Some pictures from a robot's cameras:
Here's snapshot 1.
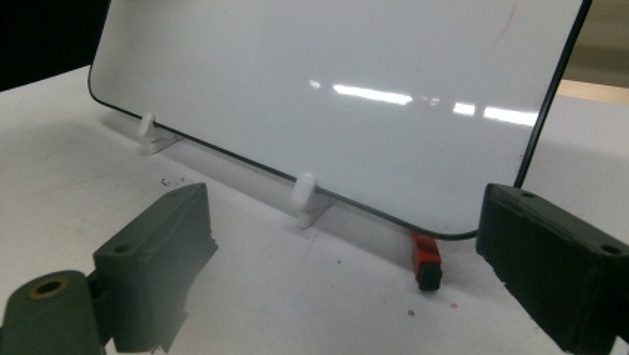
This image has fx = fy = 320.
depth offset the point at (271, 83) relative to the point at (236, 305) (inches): 2
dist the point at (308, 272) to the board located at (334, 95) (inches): 4
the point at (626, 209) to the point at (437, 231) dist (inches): 6
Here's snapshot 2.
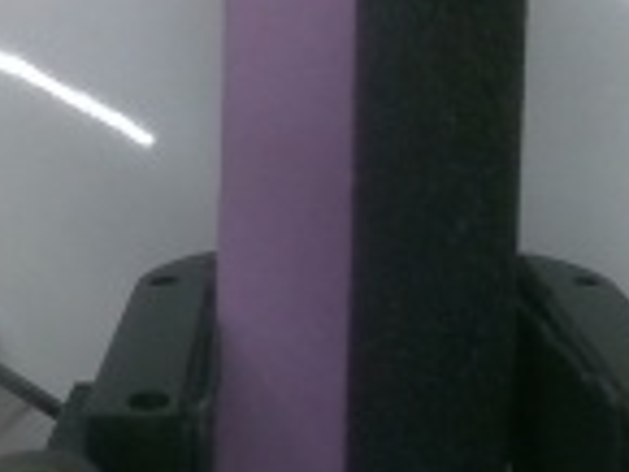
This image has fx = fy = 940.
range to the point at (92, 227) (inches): 5
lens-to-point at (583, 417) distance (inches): 3
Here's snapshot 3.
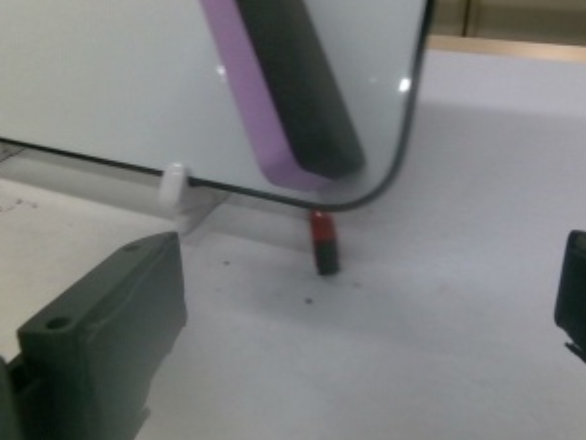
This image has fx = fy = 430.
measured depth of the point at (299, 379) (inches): 6
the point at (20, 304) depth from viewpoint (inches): 8
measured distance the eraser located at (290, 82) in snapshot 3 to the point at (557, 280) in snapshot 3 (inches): 5
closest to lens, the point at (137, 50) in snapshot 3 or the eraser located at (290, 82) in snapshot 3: eraser located at (290, 82) in snapshot 3
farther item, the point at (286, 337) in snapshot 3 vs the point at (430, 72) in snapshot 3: point at (430, 72) in snapshot 3
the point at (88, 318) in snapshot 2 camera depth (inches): 6
